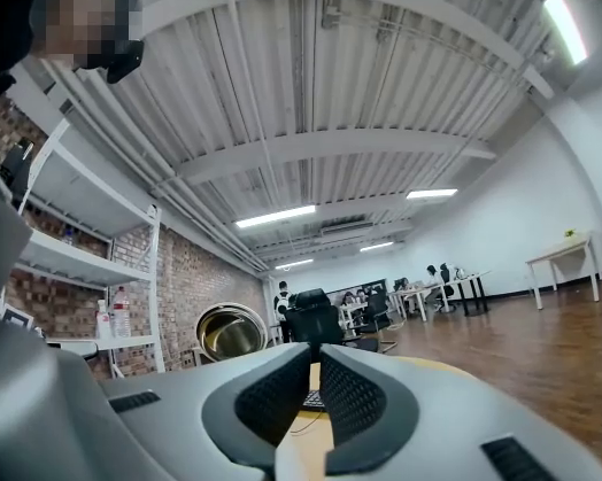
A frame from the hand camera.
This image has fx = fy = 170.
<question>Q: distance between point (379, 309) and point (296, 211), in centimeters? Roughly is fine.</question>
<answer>197</answer>
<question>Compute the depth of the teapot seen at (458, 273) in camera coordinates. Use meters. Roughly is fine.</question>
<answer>2.39</answer>
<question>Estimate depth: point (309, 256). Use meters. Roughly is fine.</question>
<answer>4.77</answer>
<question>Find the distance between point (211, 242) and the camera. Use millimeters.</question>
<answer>3140</answer>
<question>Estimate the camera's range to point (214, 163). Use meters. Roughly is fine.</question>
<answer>1.83</answer>
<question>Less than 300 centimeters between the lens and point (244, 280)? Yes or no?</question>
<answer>no</answer>
